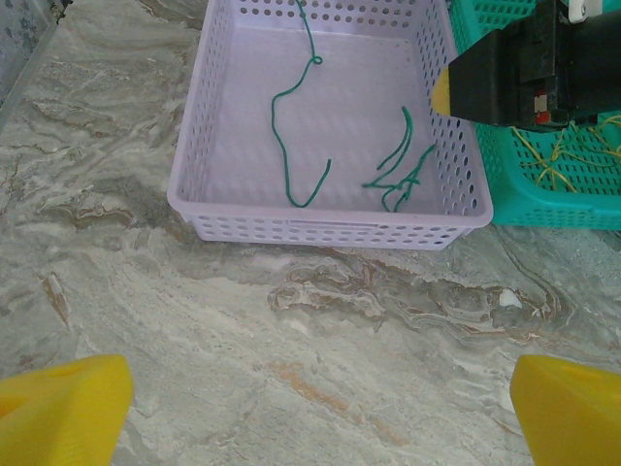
* **less depth (point 384,177 vs the lavender basket @ 330,228):** lavender basket @ 330,228
* **point 427,451 camera distance (centimeters):** 29.5
* **straight-line distance the lavender basket @ 330,228 to point 368,198 (centimeters):** 9.5
* **range to point 588,354 (centimeters):** 34.0
* **estimated depth of point 368,198 (centimeters):** 39.1
